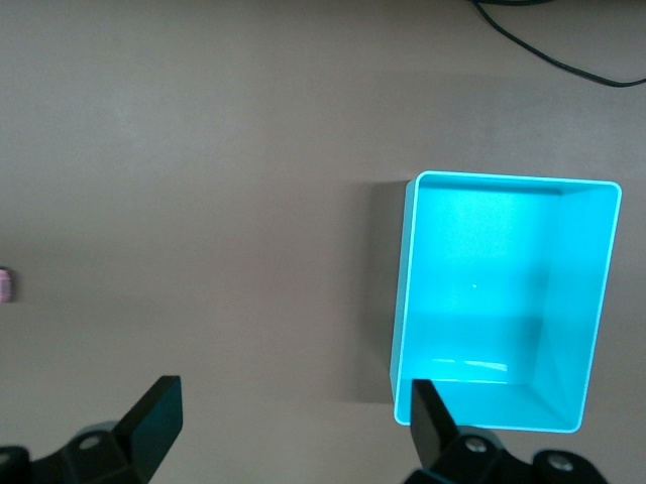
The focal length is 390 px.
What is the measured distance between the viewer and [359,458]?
0.611 metres

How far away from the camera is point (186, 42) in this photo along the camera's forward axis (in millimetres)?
516

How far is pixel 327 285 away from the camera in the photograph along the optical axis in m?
0.567

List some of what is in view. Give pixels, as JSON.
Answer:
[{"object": "cable", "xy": [550, 58]}]

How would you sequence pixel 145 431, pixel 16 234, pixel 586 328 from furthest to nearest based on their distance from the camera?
pixel 16 234, pixel 586 328, pixel 145 431

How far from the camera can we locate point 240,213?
1.808 ft

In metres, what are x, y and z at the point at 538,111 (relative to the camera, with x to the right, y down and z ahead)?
(0.292, -0.181, 0.530)

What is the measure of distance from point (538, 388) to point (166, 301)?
1.835 ft

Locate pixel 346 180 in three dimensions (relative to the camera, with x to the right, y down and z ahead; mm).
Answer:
(30, -87, 544)

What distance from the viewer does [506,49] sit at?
51.8 centimetres

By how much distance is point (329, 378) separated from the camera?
590 mm

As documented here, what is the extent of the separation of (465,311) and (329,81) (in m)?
0.380

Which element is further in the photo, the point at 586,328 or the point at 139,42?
the point at 139,42

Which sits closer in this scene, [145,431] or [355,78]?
[145,431]

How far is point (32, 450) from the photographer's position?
23.87 inches

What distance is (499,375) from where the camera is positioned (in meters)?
0.588

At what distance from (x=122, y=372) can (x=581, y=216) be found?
27.11 inches

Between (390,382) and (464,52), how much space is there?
1.576 feet
